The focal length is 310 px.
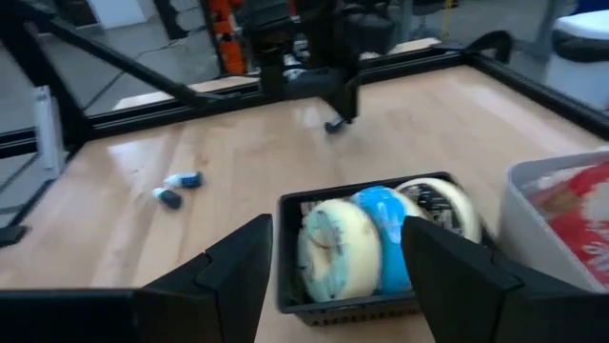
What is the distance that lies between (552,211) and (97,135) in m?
0.63

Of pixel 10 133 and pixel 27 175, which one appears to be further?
pixel 10 133

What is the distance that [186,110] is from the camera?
535 millimetres

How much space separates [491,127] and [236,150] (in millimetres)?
342

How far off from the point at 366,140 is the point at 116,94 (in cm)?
305.4

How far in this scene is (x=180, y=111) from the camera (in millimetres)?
534

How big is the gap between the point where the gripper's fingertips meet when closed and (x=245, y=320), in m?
0.04

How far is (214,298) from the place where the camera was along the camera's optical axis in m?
0.06

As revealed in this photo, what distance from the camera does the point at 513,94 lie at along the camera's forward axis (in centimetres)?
44.9

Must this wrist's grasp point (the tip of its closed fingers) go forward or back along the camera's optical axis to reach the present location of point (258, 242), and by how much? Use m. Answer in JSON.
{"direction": "back", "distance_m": 0.025}

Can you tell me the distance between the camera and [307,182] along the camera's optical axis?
14.33 inches

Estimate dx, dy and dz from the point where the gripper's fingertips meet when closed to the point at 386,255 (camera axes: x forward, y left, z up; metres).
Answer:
(0.096, -0.043, -0.036)

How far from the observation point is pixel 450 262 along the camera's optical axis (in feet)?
0.24

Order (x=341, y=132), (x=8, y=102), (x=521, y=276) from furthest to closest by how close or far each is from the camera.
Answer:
(x=8, y=102)
(x=341, y=132)
(x=521, y=276)

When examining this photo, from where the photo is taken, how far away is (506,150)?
0.36 m

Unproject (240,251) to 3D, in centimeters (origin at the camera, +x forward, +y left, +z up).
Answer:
(7.6, 1.6, -1.9)

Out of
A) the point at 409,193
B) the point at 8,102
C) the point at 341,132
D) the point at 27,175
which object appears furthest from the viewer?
the point at 8,102

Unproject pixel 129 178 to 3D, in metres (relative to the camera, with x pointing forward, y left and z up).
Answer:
(0.425, 0.245, -0.006)

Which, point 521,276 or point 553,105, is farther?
point 553,105

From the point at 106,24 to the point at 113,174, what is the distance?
4.81m

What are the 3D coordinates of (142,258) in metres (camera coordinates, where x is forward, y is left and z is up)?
(0.308, 0.165, -0.085)

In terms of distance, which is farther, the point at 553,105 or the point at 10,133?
the point at 10,133

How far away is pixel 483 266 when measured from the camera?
0.07m

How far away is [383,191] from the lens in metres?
0.23

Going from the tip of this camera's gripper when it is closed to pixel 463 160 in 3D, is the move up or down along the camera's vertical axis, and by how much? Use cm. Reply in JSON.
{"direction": "up", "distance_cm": 3.4}

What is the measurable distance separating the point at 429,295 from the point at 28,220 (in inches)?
19.16

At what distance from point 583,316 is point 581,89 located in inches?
68.10
